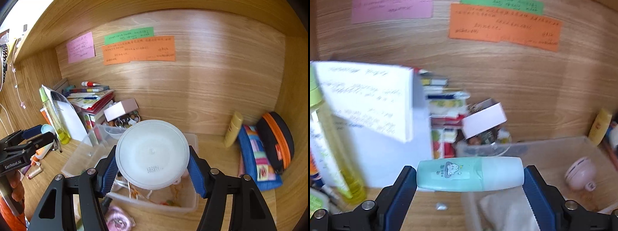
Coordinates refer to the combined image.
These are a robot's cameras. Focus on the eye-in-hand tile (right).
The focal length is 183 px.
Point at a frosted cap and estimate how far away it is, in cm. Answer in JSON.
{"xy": [502, 173], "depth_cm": 10.3}
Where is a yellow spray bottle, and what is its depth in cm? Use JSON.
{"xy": [327, 134], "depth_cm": 16.7}
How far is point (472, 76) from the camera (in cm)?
32.5
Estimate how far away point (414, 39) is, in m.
0.275
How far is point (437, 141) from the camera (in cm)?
25.4
